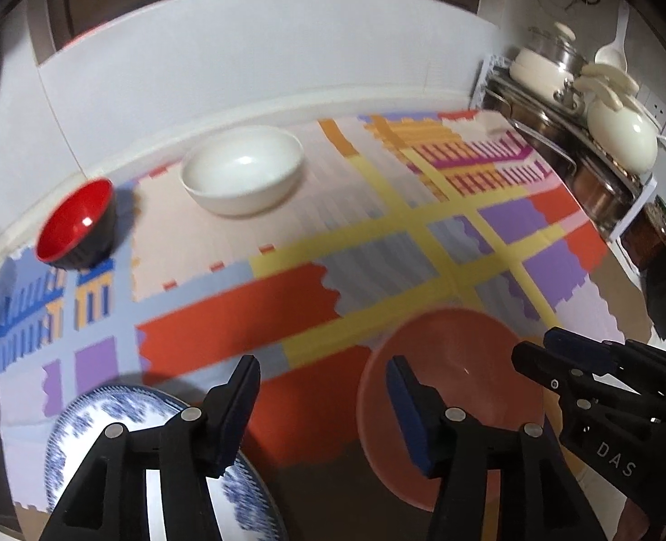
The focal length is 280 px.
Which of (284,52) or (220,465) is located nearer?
(220,465)

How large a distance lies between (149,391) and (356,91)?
463 millimetres

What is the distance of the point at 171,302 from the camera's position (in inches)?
8.46

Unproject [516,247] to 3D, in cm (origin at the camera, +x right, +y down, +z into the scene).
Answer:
(21.5, -3.0, 27.4)

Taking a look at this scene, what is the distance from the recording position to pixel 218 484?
0.12 meters

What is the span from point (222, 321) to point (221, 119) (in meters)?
0.28

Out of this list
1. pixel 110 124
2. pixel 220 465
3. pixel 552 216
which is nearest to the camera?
pixel 220 465

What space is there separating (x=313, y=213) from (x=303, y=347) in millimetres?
140

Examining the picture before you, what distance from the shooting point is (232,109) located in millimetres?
322

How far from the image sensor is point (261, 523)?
0.354 feet

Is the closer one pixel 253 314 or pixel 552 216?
pixel 253 314

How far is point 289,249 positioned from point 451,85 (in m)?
0.48

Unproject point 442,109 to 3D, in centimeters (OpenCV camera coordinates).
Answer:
(21.6, -31.9, 45.3)

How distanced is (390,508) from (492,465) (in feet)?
0.42

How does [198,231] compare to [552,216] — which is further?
[552,216]

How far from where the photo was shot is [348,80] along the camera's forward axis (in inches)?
14.12

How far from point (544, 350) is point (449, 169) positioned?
0.981 feet

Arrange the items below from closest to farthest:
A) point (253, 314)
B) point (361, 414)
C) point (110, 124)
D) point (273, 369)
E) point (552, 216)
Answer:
point (361, 414), point (273, 369), point (253, 314), point (110, 124), point (552, 216)

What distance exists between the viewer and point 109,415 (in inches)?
5.25

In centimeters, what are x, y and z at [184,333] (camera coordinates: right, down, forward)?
(-12.1, 5.0, 20.0)

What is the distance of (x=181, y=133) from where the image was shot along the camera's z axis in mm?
305

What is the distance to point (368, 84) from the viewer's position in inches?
14.88

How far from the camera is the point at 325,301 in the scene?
22.4cm
